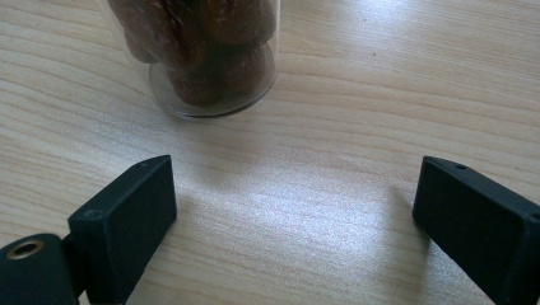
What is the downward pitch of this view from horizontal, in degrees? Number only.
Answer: 62
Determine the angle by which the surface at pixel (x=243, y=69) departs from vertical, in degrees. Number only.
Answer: 9
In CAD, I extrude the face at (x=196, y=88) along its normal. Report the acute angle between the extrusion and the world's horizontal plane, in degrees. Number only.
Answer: 7
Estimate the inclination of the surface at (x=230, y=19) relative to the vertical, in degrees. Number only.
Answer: 10
